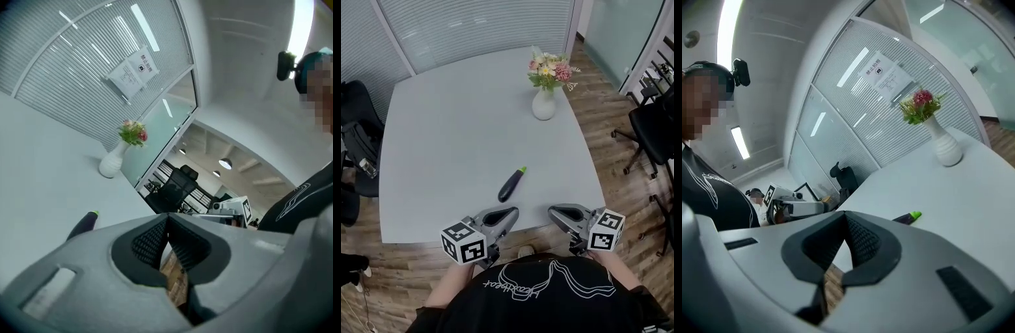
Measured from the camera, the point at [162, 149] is 1.95 m away.
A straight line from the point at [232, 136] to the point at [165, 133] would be 1.34 m long.
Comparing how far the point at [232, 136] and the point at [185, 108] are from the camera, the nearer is the point at [232, 136].
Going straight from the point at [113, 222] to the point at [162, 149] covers 1.76 m.
